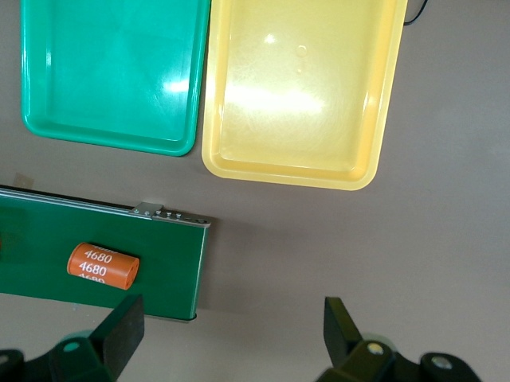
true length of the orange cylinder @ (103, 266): 3.5 inches
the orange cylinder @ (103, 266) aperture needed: 1.8 inches
